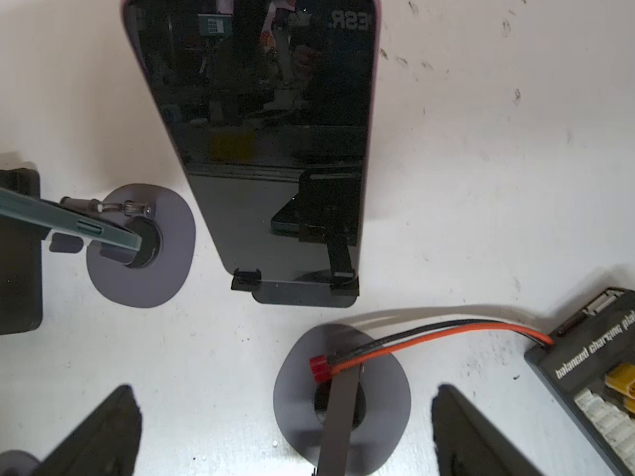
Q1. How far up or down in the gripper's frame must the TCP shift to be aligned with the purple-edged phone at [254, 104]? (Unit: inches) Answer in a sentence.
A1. In the gripper frame, the vertical correction needed to align with the purple-edged phone at [254, 104] is 2.3 inches up.

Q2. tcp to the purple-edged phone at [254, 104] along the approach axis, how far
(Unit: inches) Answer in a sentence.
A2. The forward offset of the purple-edged phone at [254, 104] from the gripper's fingertips along the tool axis is 2.1 inches.

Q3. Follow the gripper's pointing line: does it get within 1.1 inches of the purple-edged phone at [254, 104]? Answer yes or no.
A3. no

